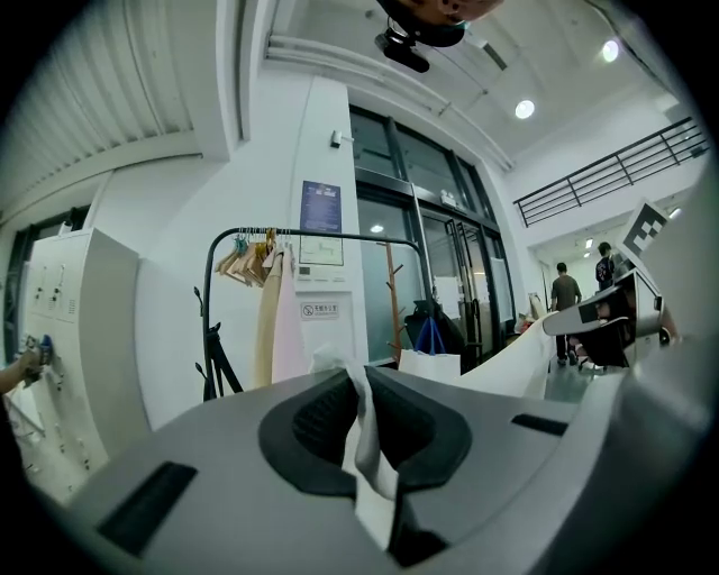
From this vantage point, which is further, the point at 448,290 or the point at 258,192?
the point at 448,290

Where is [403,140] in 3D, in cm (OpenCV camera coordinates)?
(84.4, -259.6, 247.8)

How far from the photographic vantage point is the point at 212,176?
0.921 meters

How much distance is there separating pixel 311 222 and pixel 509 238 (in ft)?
13.691

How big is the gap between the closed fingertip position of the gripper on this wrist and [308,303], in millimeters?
980

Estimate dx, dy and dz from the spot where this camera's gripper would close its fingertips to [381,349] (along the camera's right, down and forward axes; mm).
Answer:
(223, 571, 1437)

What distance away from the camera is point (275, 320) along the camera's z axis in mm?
394

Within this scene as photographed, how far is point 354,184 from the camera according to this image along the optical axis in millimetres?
1348

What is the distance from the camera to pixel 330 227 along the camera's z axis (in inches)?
46.48

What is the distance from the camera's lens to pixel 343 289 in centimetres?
112.4

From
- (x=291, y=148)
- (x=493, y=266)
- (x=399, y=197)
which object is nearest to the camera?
(x=291, y=148)

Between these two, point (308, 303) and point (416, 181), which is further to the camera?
point (416, 181)

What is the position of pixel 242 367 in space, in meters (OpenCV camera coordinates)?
(-0.674, 0.491, 0.828)

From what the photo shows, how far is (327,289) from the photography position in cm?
108.4

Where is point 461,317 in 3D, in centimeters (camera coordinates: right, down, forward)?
(137.7, 43.8, 202.8)

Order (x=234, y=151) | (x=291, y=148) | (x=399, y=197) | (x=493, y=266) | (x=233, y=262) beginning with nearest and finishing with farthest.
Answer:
(x=233, y=262) → (x=234, y=151) → (x=291, y=148) → (x=399, y=197) → (x=493, y=266)

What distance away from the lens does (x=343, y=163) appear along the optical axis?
1363mm

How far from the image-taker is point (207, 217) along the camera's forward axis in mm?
875

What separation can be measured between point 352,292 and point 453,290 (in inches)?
62.26

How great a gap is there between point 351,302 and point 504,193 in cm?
516.6

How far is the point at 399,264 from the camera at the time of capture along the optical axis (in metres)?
1.830

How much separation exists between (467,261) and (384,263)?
148.1 centimetres

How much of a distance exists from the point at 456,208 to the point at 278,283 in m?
2.903

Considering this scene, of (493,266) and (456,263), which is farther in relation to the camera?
(493,266)

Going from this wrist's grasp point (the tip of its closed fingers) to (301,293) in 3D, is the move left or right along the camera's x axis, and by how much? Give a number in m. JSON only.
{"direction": "left", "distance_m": 0.353}

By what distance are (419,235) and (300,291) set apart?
5.254 ft

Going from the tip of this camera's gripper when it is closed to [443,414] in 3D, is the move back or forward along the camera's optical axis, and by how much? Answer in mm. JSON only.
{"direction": "back", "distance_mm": 56}
